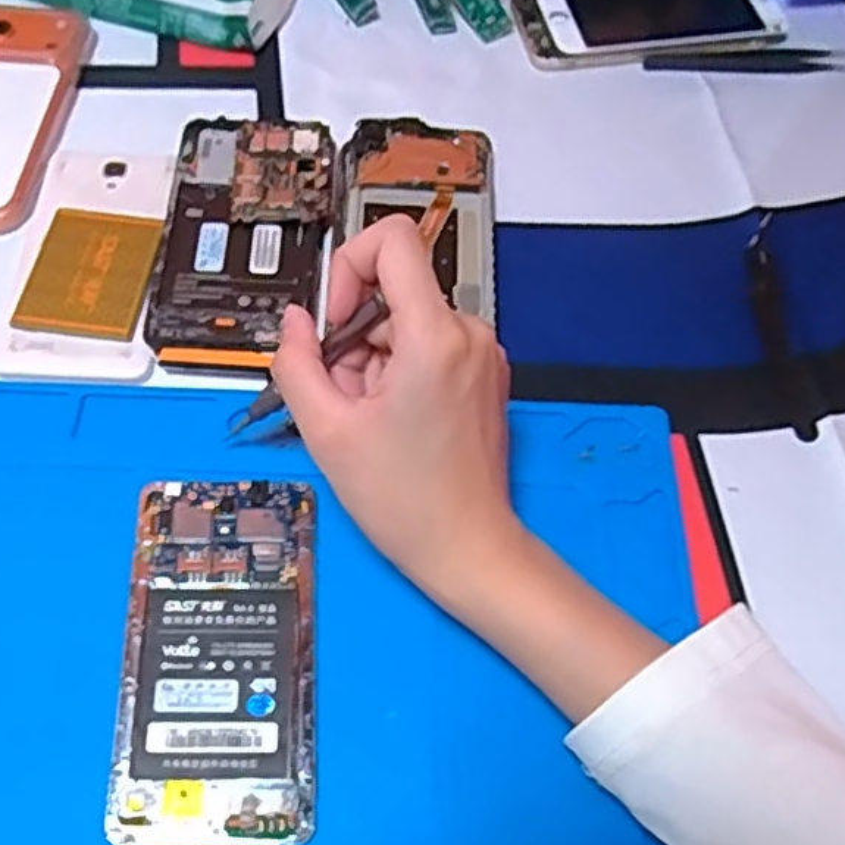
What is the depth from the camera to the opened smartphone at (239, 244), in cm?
41.4
